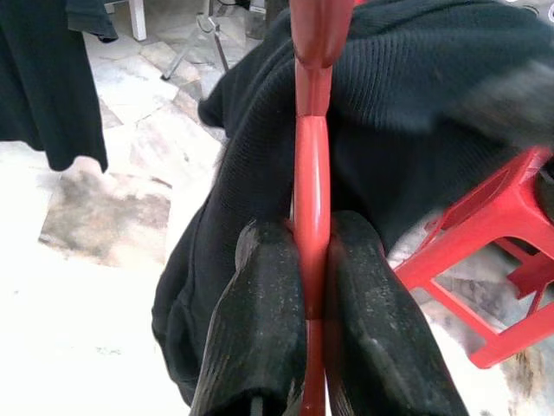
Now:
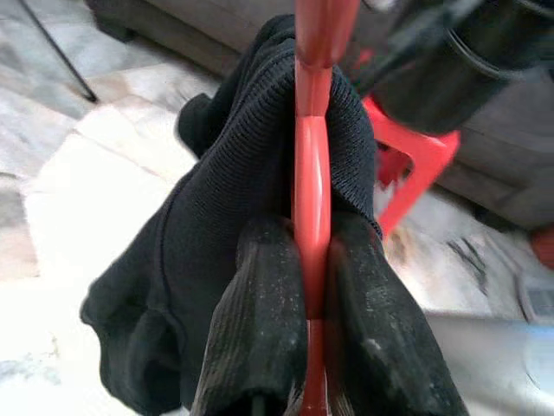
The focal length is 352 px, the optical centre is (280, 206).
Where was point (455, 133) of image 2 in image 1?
out of view
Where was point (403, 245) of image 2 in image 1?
[532, 372]
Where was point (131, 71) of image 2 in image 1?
hidden
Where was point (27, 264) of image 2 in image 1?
[158, 264]
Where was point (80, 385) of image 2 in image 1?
[161, 389]
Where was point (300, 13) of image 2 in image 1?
on the gripper
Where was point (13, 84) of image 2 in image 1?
[193, 113]
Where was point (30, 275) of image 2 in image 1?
[156, 273]
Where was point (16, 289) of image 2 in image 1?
[143, 281]
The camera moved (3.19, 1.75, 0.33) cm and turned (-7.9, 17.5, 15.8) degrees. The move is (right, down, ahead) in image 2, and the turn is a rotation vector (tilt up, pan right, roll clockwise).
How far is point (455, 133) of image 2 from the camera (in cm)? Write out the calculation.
In image 1: out of view, so can't triangulate
Depth by eye ~ 81.0 cm
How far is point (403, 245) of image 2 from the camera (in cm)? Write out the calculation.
In image 1: (532, 372)
Lens distortion: small
Corrected for the turn = (532, 372) rotated by (7.9, -17.5, -15.8) degrees = (411, 249)
Parallax in x = 411 - 403 = 8 px, too small to triangulate
Depth by eye ~ 118.9 cm
